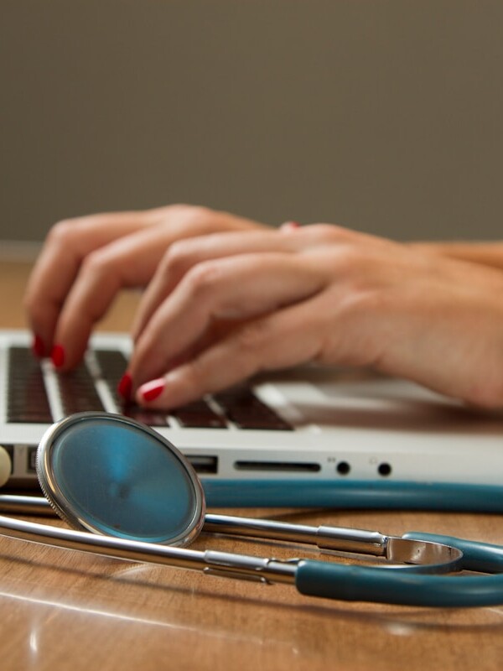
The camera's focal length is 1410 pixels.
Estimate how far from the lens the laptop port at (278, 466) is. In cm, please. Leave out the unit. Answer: 39.8
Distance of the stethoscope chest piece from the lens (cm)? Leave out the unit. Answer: 34.4
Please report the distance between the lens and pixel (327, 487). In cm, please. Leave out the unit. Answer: 38.0
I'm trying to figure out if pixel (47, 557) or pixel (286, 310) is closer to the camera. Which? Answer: pixel (47, 557)
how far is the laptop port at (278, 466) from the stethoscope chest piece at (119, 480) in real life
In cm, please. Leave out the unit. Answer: 6.7
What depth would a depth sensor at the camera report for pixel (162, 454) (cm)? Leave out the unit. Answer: 35.6
